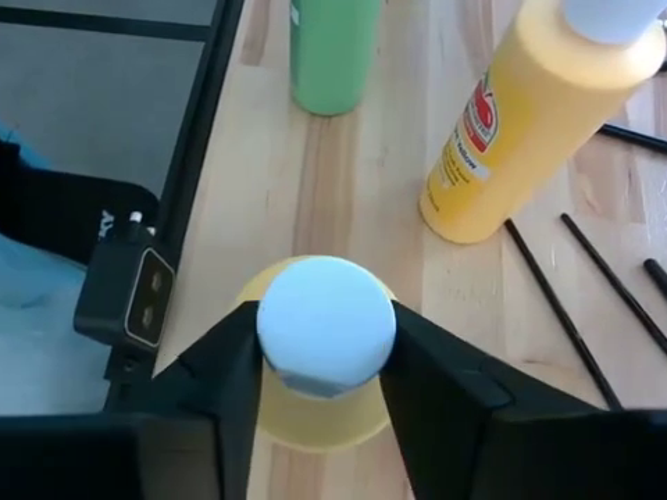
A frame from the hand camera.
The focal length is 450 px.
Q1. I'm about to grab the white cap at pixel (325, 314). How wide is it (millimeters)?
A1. 27

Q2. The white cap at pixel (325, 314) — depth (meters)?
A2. 0.09

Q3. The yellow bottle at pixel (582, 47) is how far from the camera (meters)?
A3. 0.14

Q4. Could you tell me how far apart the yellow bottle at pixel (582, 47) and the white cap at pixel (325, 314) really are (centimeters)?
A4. 13

